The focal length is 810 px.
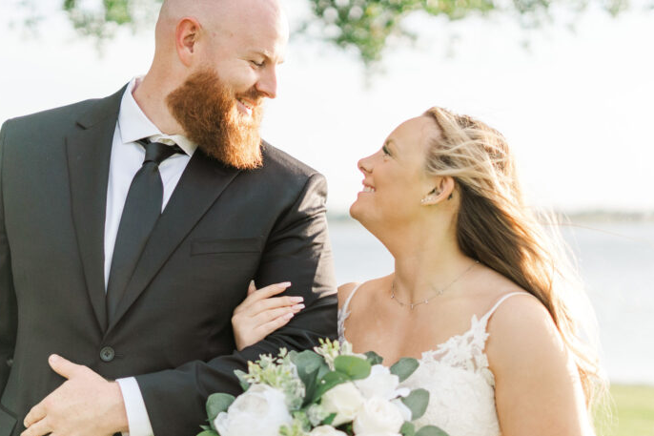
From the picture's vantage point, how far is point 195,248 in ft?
8.38

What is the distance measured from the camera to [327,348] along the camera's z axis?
2162 mm

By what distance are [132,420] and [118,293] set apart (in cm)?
39

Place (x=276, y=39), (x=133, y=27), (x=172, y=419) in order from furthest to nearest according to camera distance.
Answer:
(x=133, y=27), (x=276, y=39), (x=172, y=419)

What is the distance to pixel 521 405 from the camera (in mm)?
2504

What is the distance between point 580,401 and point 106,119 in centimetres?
180

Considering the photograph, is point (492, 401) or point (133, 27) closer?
point (492, 401)

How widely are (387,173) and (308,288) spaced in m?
0.60

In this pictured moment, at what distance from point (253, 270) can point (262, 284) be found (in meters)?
0.07

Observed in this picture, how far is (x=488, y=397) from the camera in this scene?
267cm

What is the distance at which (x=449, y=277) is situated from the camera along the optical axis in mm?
2985

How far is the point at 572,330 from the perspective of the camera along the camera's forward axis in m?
2.90

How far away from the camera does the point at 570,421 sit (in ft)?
8.02

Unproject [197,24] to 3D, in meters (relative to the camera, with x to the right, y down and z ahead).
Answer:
(-0.43, -0.65, 2.77)

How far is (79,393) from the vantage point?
2.33 meters

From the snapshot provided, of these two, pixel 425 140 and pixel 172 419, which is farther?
pixel 425 140

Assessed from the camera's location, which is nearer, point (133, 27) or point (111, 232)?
point (111, 232)

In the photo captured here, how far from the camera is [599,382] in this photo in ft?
9.83

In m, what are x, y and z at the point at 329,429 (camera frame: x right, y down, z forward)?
(0.01, 0.52, 1.98)

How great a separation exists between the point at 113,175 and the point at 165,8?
2.12 ft

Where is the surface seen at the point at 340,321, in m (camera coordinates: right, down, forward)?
(0.06, 0.42, 3.28)

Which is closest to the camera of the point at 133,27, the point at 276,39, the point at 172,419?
the point at 172,419

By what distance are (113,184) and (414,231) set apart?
43.1 inches
